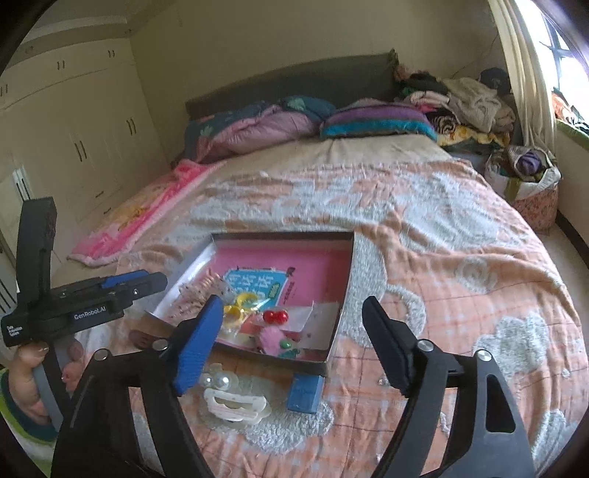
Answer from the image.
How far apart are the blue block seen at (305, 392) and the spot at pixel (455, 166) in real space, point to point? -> 27.8 inches
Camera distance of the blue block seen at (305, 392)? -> 7.4 inches
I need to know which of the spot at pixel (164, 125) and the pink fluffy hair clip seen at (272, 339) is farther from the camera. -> the spot at pixel (164, 125)
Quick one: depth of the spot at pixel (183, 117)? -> 85.2 inches
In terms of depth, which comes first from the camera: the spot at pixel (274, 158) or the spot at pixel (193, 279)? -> the spot at pixel (193, 279)
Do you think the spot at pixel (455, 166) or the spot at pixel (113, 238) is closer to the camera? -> the spot at pixel (455, 166)
